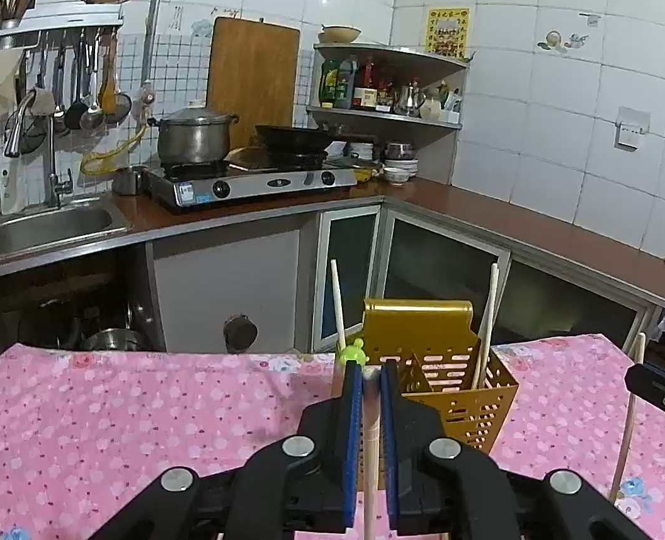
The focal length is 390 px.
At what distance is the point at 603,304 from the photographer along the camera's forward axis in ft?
3.196

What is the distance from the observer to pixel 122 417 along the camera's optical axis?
37.4cm

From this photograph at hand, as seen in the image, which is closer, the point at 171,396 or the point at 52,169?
the point at 171,396

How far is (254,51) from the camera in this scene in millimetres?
1474

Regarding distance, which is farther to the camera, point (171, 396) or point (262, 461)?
point (171, 396)

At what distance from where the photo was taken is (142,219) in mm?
994

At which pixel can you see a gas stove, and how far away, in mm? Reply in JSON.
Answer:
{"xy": [251, 185], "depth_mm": 1171}

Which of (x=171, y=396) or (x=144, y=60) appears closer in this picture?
(x=171, y=396)

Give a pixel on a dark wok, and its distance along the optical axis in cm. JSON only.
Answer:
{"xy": [295, 138], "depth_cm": 137.3}

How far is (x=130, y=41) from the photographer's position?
1115 millimetres

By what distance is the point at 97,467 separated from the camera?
303 mm

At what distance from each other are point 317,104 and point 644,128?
1.510 metres

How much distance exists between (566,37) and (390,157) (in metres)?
1.079

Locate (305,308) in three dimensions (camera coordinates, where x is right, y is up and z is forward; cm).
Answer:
(-10.5, -14.5, 148.6)

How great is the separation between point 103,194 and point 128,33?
2.002ft

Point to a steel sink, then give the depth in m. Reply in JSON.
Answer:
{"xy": [43, 229], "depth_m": 0.878}

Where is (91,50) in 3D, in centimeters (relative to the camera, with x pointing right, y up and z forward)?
(-84.7, 74.8, 98.8)

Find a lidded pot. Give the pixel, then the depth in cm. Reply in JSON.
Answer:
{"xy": [194, 135], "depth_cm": 109.9}

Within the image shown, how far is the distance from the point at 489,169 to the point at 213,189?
51.05 inches

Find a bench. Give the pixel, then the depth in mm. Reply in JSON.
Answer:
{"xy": [131, 443], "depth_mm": 344}

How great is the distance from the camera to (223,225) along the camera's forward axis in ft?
3.494

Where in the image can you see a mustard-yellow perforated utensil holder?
[453,386]

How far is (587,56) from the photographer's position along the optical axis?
3.994 feet
